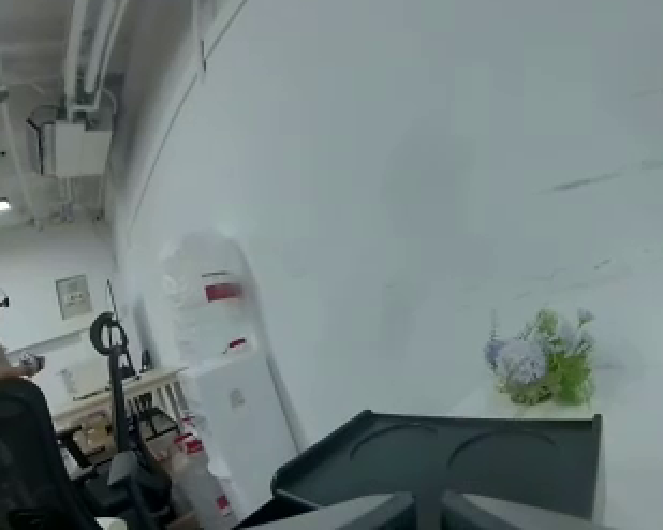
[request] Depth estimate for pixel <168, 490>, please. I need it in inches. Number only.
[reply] 48.0
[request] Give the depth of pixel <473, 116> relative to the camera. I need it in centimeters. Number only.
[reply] 52.3
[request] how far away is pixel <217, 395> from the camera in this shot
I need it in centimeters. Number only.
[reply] 106.4
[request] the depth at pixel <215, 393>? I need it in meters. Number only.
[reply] 1.062
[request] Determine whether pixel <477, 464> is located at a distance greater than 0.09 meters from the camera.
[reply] yes
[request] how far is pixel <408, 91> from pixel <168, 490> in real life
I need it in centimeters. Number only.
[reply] 169.0
